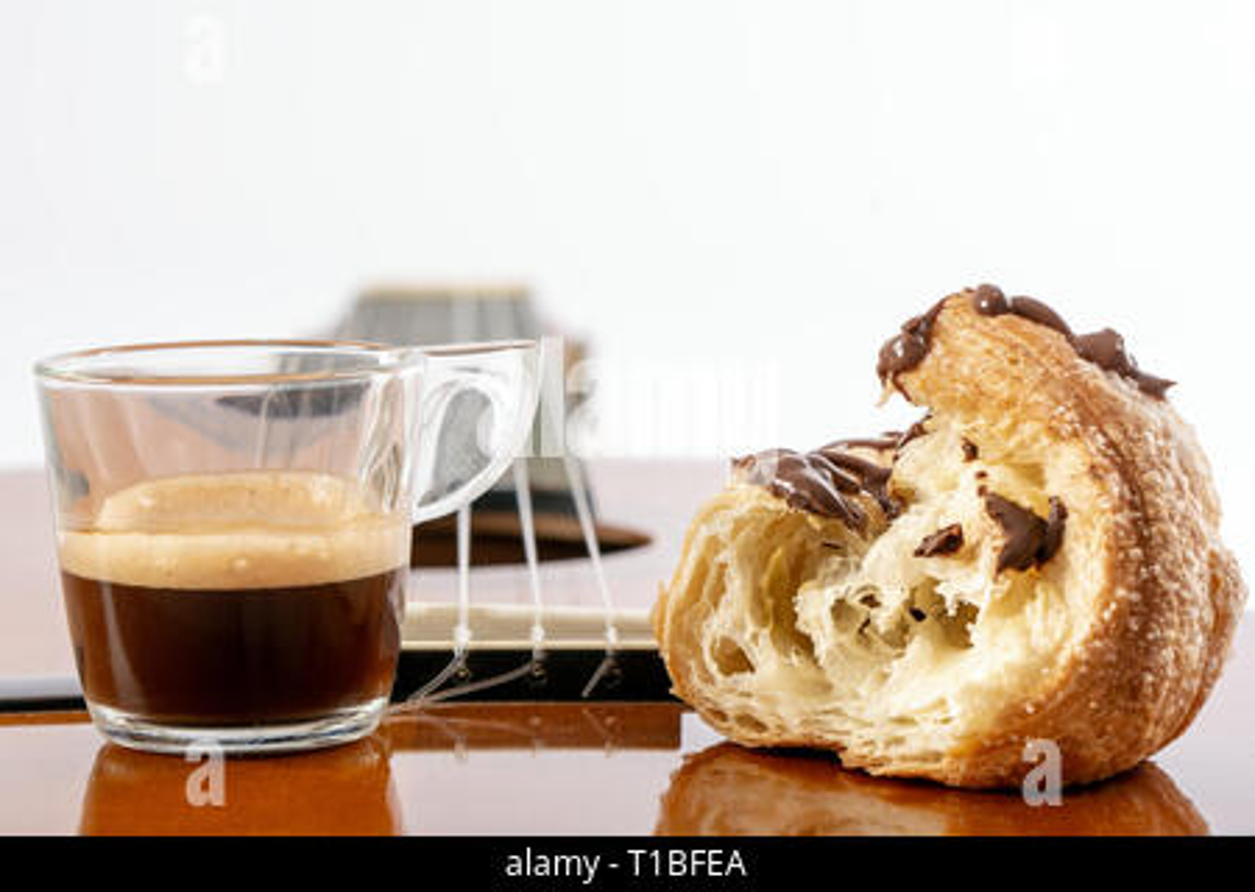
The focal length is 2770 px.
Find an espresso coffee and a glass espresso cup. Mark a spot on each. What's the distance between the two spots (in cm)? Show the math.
Espresso coffee: pixel (235, 600), depth: about 46.4 cm
Glass espresso cup: pixel (260, 525), depth: about 46.8 cm
Difference across the image: about 1.3 cm
Depth difference = 46.8 - 46.4 = 0.4 cm
Total distance = sqrt(difference across the image^2 + depth difference^2) = sqrt(1.3^2 + 0.4^2) = 1.4 cm
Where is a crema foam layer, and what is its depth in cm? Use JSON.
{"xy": [238, 533], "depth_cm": 46.6}
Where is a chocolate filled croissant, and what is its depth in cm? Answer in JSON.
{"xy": [966, 567], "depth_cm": 46.0}
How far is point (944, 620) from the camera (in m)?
0.473
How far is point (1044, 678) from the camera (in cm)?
44.4
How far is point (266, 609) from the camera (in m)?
0.466
